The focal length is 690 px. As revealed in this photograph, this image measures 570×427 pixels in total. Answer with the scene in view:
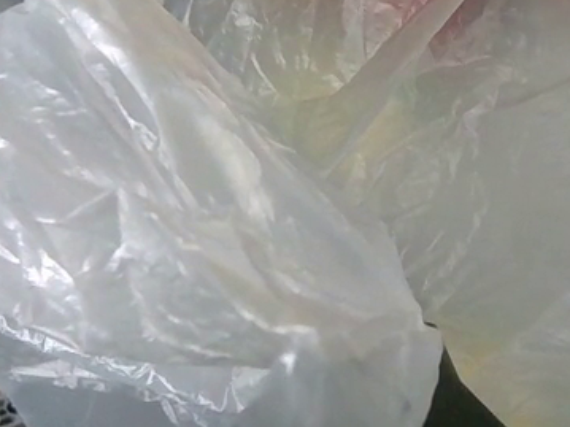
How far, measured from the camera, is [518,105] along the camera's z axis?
0.221m

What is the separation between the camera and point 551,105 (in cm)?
21.4

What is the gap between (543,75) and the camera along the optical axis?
0.704ft

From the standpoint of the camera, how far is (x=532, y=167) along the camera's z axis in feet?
0.724

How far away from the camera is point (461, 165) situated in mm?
230

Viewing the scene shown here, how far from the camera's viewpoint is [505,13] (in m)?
0.216

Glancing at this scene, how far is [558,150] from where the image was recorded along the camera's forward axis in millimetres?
215
